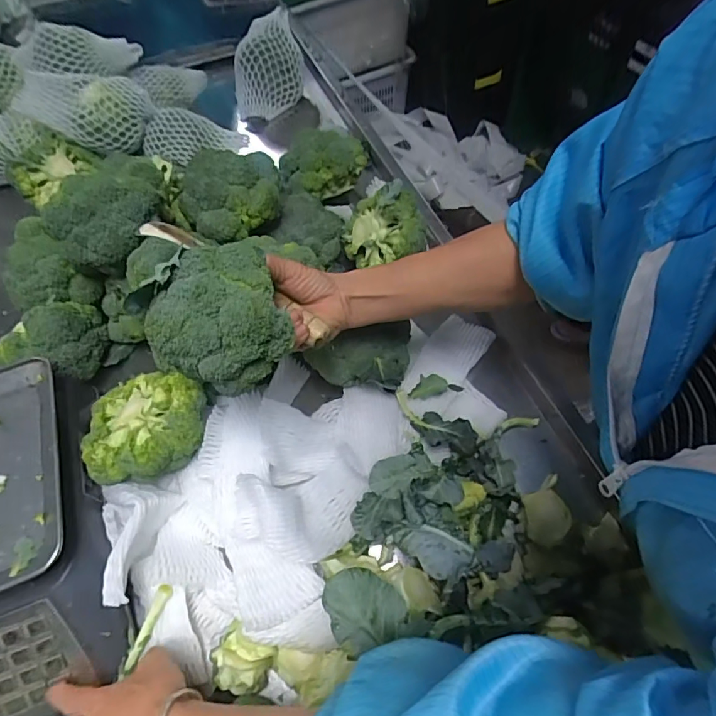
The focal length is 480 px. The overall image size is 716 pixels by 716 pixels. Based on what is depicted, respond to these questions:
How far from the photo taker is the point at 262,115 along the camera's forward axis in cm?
90.1

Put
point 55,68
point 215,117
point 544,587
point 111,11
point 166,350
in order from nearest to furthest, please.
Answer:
1. point 166,350
2. point 544,587
3. point 55,68
4. point 111,11
5. point 215,117

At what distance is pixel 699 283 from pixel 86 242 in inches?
21.92

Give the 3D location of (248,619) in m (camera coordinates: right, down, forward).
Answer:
(-0.093, 0.223, 0.412)

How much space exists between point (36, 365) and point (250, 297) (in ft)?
1.067

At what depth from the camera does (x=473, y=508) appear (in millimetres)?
497

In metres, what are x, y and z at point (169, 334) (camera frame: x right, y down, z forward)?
(-0.135, -0.017, 0.345)

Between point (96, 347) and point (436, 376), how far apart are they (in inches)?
16.60

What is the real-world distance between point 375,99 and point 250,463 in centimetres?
176.0

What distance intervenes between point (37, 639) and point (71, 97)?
2.417 ft

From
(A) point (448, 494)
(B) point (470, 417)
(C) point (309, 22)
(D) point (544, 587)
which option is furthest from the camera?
(C) point (309, 22)

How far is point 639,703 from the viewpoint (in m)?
0.174

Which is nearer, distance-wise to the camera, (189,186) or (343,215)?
(189,186)

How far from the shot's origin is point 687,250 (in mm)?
238

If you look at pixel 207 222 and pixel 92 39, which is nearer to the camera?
pixel 207 222

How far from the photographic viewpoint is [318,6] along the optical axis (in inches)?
58.35

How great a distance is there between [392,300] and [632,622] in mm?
356

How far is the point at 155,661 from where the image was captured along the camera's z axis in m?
0.401

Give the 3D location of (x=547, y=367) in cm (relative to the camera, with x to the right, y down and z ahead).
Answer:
(68.3, 3.5, 174.5)

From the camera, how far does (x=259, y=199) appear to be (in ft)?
1.923

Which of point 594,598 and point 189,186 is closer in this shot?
point 594,598

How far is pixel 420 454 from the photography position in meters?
0.497

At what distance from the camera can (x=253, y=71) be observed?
860mm
